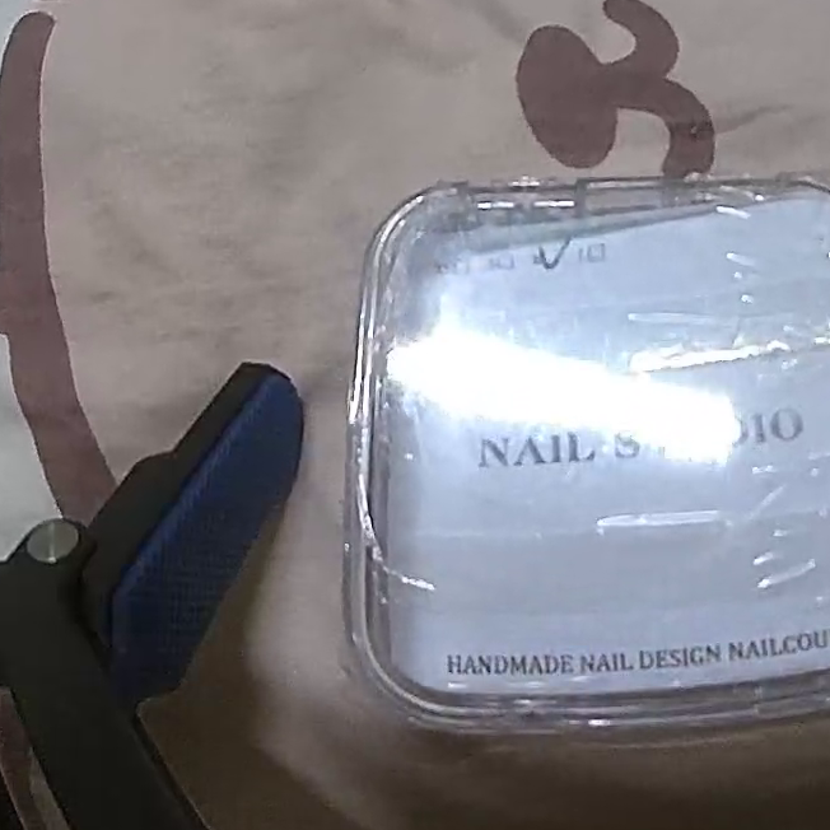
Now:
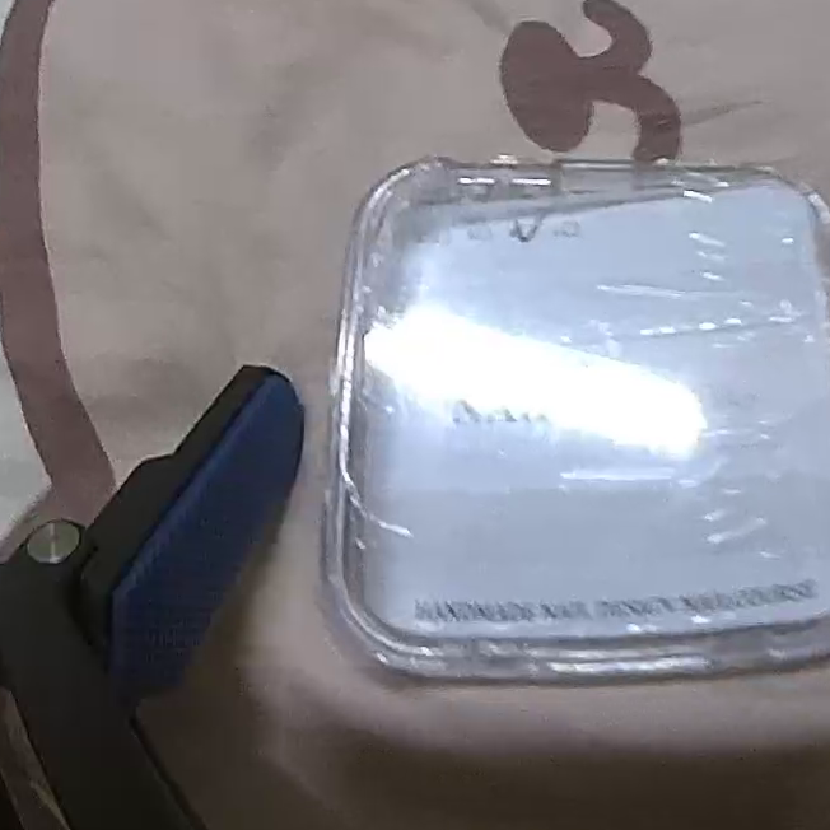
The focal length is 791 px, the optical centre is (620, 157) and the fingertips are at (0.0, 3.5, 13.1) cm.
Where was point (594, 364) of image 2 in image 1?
[628, 399]
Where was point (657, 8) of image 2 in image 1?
[683, 5]
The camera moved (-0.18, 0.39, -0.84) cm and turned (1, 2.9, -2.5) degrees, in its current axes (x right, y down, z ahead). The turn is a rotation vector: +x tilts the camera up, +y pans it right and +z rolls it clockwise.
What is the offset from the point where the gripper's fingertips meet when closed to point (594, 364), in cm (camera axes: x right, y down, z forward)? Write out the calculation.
In image 1: (628, 399)
Lens distortion: small
Corrected for the turn = (628, 399) rotated by (-1, -2.9, 2.5) degrees = (577, 414)
Parallax in y = 414 - 364 = 50 px
Pixels from centre = 414 - 157 = 257 px
Depth = (focal length * move down - pixels from centre * move ahead) / parallax = (791 * 0.39 - 257 * (-0.84)) / 50 = (308.49 - (-215.88)) / 50 = 524.37 / 50 = 10.5 cm
Right of the camera = (x - centre x) * depth / focal length = (594 - 620) * 10.5 / 791 = -0.3 cm
Down from the camera = (y - centre y) * depth / focal length = (364 - 157) * 10.5 / 791 = 2.7 cm
Offset = (right, down, depth) - fingertips = (-0.3, 2.7, 10.5) - (0.0, 3.5, 13.1) = (-0.3, -0.8, -2.6) cm
If I closed now, would that point be between the fingertips? maybe
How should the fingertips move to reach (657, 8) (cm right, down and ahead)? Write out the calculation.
In image 1: (683, 5)
Lens distortion: small
Corrected for the turn = (683, 5) rotated by (-1, -2.9, 2.5) degrees = (649, 22)
Parallax in y = 22 - 8 = 14 px
Pixels from centre = 22 - 157 = -135 px
Depth = (focal length * move down - pixels from centre * move ahead) / parallax = (791 * 0.39 - (-135) * (-0.84)) / 14 = (308.49 - 113.4) / 14 = 195.09 / 14 = 13.9 cm
Right of the camera = (x - centre x) * depth / focal length = (657 - 620) * 13.9 / 791 = 0.7 cm
Down from the camera = (y - centre y) * depth / focal length = (8 - 157) * 13.9 / 791 = -2.6 cm
Offset = (right, down, depth) - fingertips = (0.7, -2.6, 13.9) - (0.0, 3.5, 13.1) = (0.7, -6.1, 0.8) cm
If I closed now, would that point be between the fingertips? no
